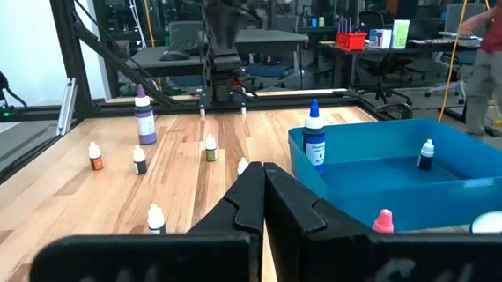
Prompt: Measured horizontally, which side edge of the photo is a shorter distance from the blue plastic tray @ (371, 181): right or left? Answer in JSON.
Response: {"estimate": "right"}

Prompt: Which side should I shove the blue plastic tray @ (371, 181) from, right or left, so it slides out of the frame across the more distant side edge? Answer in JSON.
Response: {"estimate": "right"}

